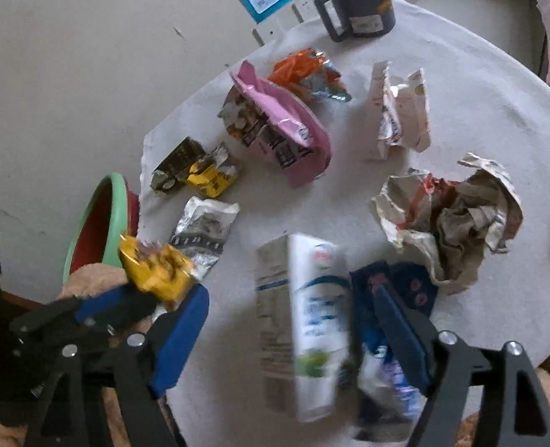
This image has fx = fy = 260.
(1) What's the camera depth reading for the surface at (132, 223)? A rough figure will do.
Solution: about 32 cm
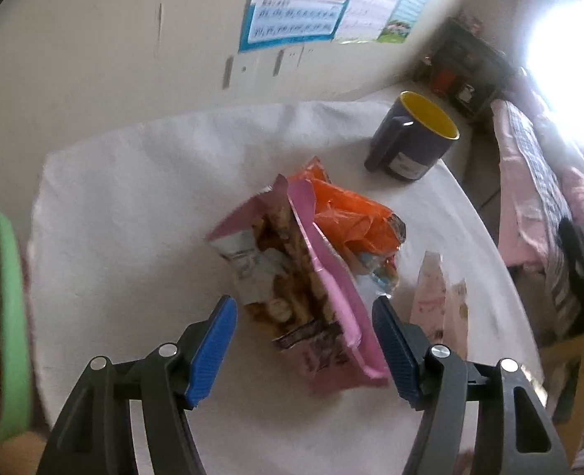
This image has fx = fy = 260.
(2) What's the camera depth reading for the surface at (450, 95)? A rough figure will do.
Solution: about 163 cm
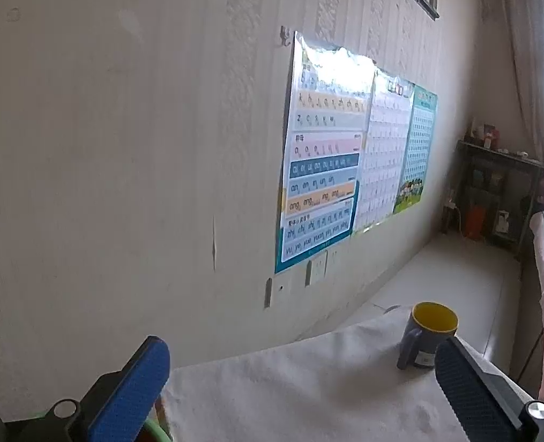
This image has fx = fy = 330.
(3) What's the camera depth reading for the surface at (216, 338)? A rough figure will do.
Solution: about 73 cm
